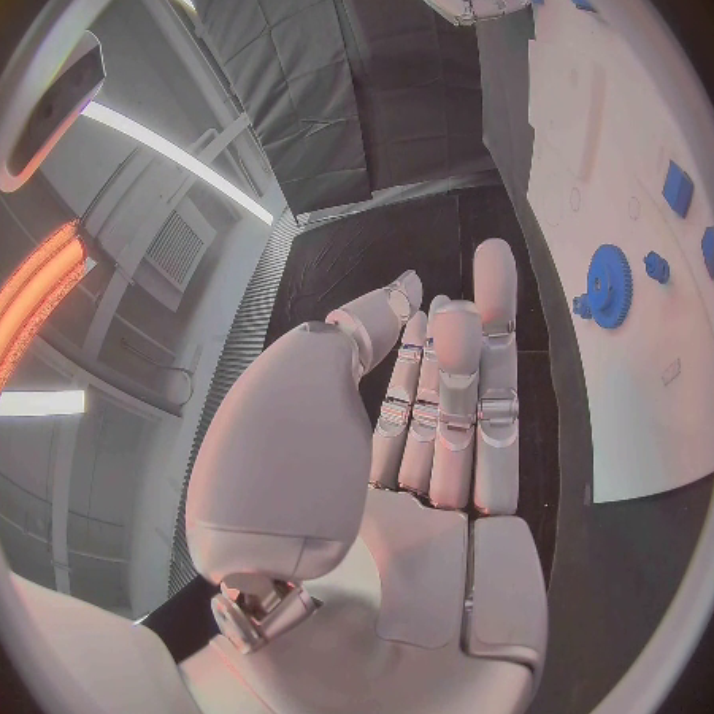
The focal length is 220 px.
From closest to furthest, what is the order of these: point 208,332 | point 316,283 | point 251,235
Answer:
1. point 316,283
2. point 208,332
3. point 251,235

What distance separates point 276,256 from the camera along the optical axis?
1448mm

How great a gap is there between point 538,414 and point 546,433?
60mm

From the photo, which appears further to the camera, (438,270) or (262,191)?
(262,191)

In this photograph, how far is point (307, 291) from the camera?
3.790 ft

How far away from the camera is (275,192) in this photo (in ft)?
6.915

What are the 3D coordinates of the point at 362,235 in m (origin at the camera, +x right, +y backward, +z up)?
(0.032, -1.143, 0.547)

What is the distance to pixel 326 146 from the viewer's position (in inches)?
38.17

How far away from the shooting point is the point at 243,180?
2.157 m

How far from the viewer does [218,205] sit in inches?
70.42

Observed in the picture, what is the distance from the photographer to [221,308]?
148.8cm

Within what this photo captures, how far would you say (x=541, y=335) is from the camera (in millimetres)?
641

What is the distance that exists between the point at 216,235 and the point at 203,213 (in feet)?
0.761

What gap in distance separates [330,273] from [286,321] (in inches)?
12.52

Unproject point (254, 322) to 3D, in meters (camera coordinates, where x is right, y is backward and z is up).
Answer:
(-0.637, -1.250, 0.173)

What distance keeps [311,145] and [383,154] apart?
0.397 m

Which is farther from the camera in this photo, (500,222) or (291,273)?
(291,273)
